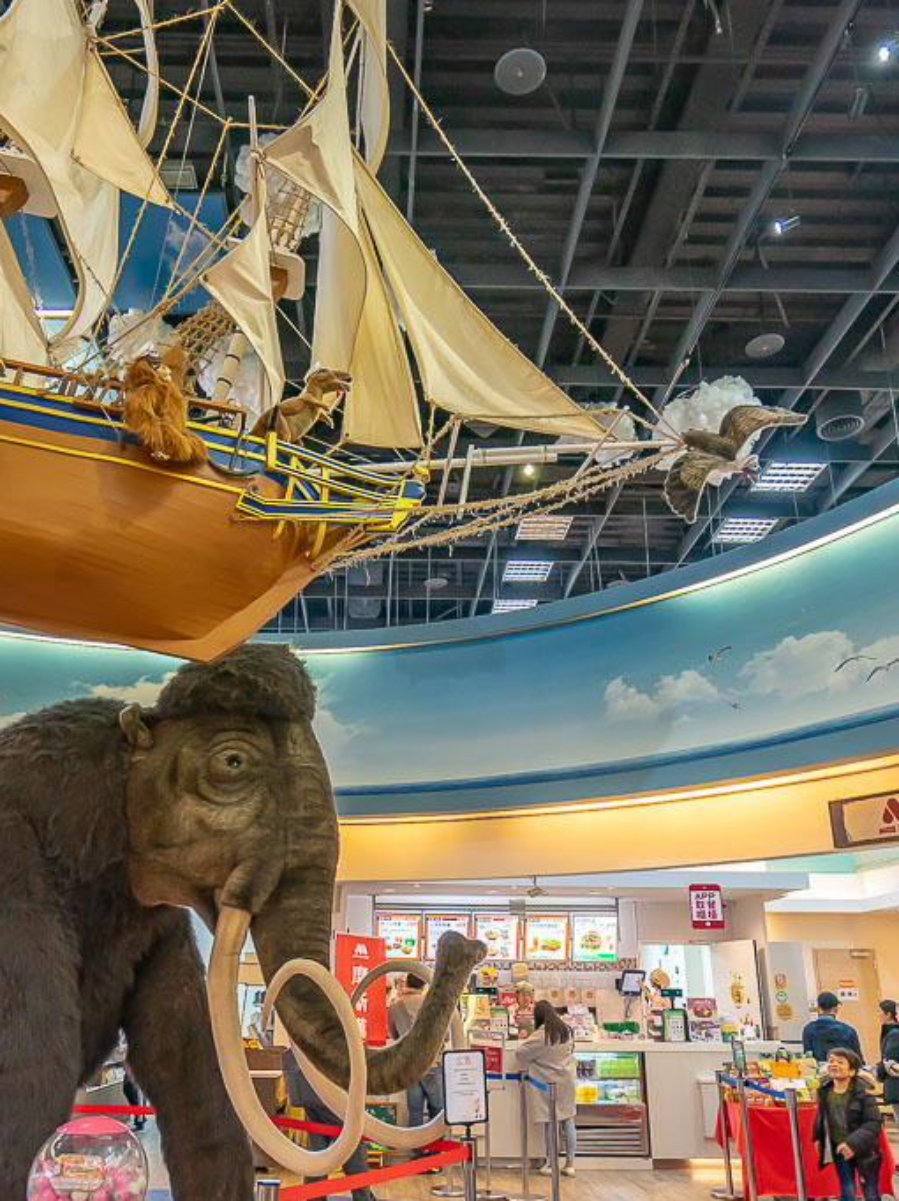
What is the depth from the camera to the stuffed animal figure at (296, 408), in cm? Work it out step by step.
Edge pixels: (259, 436), (332, 369)
Real size across the line of sight ≈ 37.5 cm
Size in the image = √((332 - 259)² + (436 - 369)²) = 99 px
Focal length ≈ 910 px
Distance = focal length · real size / size in the image = 910 · 37.5 / 99 = 344.7 cm
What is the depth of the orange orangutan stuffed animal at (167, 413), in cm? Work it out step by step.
Edge pixels: (150, 352), (175, 465)
Real size across the line of sight ≈ 36.9 cm
Size in the image = √((175 - 150)² + (465 - 352)²) = 116 px
Distance = focal length · real size / size in the image = 910 · 36.9 / 116 = 289.5 cm
